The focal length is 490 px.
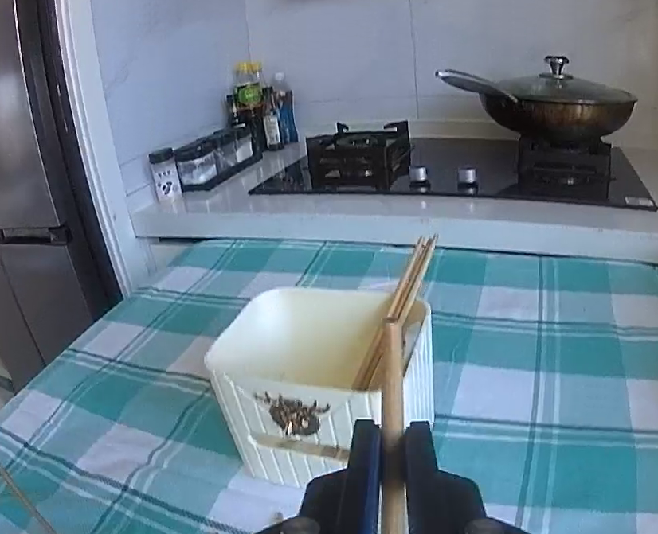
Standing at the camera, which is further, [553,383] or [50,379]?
[50,379]

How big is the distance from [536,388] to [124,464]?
16.86 inches

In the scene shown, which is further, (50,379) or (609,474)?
(50,379)

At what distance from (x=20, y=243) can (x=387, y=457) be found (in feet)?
4.40

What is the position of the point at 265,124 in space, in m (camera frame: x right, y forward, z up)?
(-0.176, 1.282, 0.385)

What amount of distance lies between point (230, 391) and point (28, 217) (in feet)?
3.34

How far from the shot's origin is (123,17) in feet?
2.90

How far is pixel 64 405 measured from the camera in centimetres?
53.3

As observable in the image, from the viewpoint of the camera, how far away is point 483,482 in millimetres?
366

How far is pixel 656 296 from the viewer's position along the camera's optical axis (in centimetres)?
54.9

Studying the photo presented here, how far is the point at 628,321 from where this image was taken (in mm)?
516

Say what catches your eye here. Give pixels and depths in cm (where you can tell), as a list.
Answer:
- cream utensil holder (318, 383)
- gas hob (453, 172)
- lidded wok (557, 104): 73.6 cm
- teal checked tablecloth (597, 391): 43.1 cm

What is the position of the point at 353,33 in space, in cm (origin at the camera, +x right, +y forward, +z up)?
(5.0, 120.7, 62.8)

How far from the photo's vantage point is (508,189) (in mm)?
807

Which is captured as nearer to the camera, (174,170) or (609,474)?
(609,474)

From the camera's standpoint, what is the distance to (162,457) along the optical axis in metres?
0.45

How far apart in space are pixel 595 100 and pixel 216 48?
0.94 m

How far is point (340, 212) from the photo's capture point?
0.81 m
